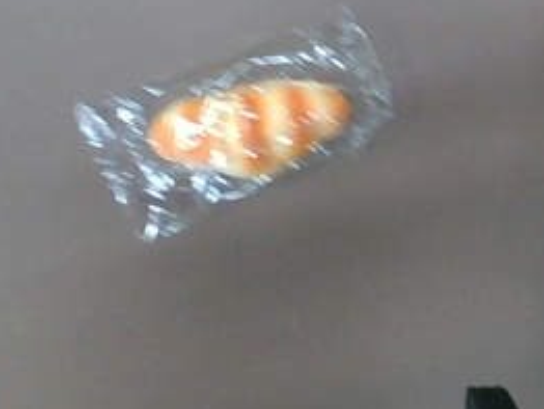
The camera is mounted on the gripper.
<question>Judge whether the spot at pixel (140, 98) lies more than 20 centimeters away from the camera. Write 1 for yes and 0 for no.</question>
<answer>1</answer>
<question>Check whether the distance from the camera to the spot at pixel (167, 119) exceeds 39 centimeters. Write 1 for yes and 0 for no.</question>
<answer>1</answer>
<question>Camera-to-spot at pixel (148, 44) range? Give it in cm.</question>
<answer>52.8 centimeters</answer>
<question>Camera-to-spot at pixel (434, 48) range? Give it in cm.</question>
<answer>52.7 centimeters</answer>
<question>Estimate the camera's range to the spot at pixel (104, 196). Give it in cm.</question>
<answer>55.9 centimeters</answer>
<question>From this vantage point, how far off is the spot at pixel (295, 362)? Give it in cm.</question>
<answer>59.4 centimeters</answer>
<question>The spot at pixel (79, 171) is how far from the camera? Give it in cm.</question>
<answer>55.4 centimeters</answer>
